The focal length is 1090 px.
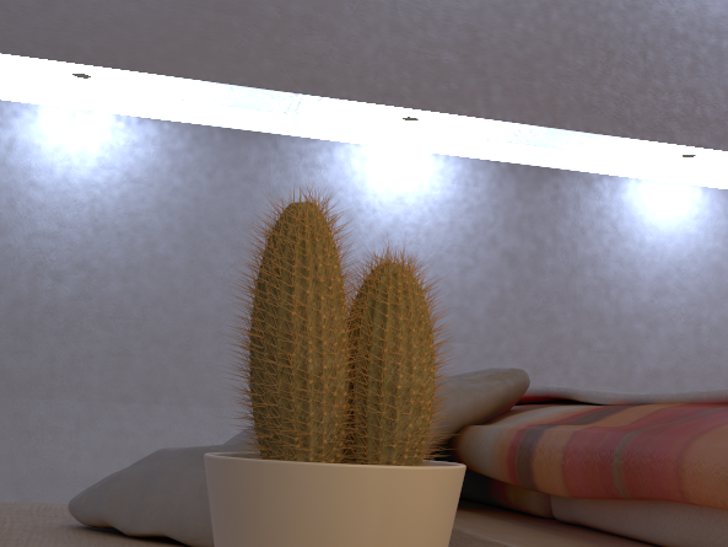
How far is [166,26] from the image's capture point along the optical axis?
10.0 ft

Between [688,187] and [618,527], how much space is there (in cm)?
282

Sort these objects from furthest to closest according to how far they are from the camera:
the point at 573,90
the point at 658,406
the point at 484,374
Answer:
the point at 573,90, the point at 484,374, the point at 658,406

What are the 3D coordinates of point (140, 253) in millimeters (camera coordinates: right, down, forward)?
(-641, -55, 3192)

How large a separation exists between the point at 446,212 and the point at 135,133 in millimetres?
963

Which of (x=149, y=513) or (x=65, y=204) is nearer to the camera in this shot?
(x=149, y=513)

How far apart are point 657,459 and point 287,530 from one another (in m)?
0.42

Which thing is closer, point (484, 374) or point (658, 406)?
point (658, 406)

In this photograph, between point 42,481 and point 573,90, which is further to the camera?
point 573,90

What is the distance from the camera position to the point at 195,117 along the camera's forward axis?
328 cm

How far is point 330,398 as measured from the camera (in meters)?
0.58

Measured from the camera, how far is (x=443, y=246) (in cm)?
341

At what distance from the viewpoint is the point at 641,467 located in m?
0.88

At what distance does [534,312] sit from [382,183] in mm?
636

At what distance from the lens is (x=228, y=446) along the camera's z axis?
4.27 feet

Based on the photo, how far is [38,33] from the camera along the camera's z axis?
2979 millimetres

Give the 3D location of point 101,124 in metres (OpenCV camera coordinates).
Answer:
(-0.75, -0.43, 3.21)

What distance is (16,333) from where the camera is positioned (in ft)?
10.1

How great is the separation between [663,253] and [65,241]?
189cm

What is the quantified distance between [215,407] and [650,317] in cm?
145

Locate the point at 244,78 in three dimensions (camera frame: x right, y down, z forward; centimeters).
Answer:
(-33, -54, 310)

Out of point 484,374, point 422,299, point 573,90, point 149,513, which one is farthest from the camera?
point 573,90

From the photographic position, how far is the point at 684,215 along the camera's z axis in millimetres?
3626
